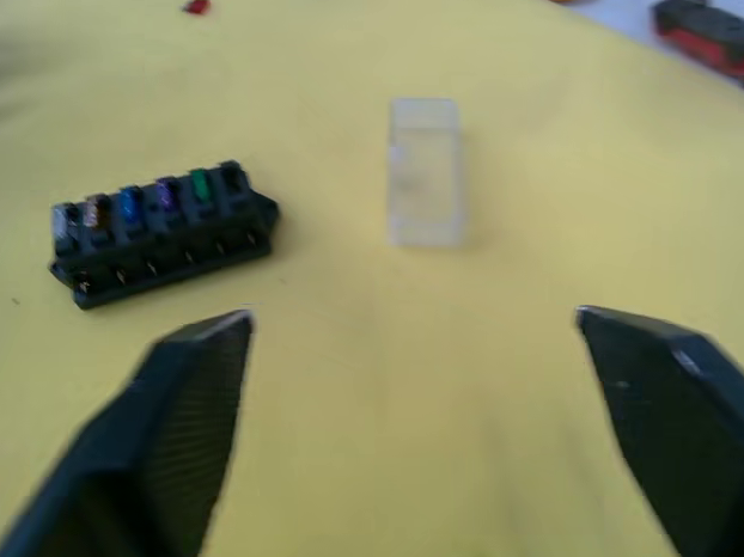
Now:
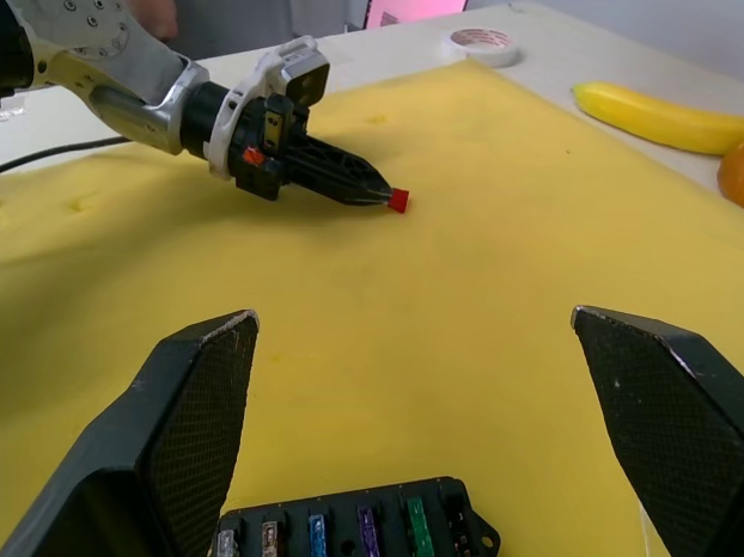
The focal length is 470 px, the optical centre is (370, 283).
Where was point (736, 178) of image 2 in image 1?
out of view
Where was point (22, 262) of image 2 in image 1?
out of view
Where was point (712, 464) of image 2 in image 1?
on the gripper
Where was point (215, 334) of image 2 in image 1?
on the gripper
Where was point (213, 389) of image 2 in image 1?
on the gripper
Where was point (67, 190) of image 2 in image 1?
out of view
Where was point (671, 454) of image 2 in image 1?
on the gripper
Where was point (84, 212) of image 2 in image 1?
out of view
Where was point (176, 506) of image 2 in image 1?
on the gripper
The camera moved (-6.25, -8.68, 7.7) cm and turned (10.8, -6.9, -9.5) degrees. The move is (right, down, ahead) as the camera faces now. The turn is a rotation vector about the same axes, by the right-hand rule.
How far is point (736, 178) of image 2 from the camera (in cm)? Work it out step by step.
Match in image 1: out of view, so can't triangulate
Depth by eye: about 40.2 cm
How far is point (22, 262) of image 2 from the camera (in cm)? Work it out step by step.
Match in image 1: out of view, so can't triangulate
Depth by eye: about 30.6 cm
